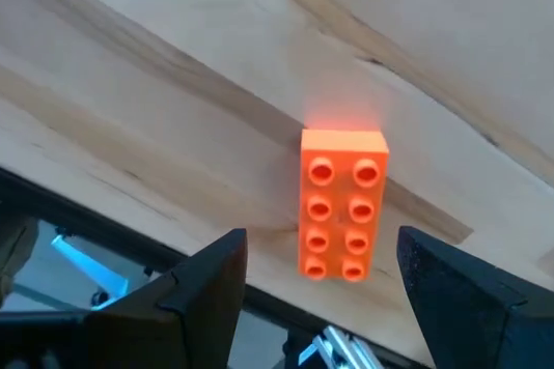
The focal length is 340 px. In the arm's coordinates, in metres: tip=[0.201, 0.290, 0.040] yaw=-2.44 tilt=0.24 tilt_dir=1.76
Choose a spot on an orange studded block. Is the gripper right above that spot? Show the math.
Orange studded block: at (343, 154)
Where the gripper would land: (328, 201)
Gap right in the image ≈ 0.004 m
Gap up in the image ≈ 0.019 m
Image right, in the arm's axes = (cos(yaw), sin(yaw)) = (cos(-2.44), sin(-2.44)) = (-0.764, -0.645)
Image up, in the arm's axes = (-sin(yaw), cos(yaw)) = (0.645, -0.764)
Move = gap right × image right + gap up × image up = 0.004 × (-0.764, -0.645) + 0.019 × (0.645, -0.764) = (0.009, -0.017) m
New position = tip + move = (0.201, 0.290) + (0.009, -0.017) = (0.210, 0.273) m
Distance to move = √(0.009² + (-0.017)²) = 0.019 m
Lined up (within 0.02 m)? 0.019 < 0.02, so yes
